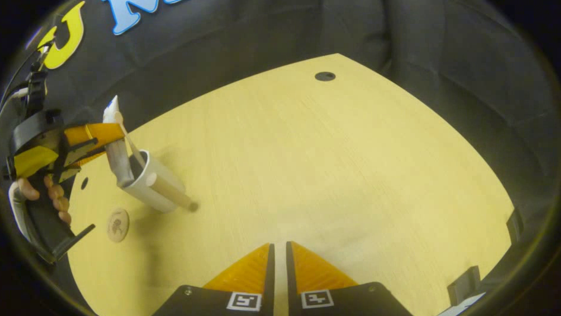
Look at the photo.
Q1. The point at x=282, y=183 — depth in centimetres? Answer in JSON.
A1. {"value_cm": 26.6}

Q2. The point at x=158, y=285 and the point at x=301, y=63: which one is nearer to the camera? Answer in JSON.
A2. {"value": "point at x=158, y=285"}

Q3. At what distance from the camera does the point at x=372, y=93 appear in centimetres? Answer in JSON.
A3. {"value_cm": 37.8}

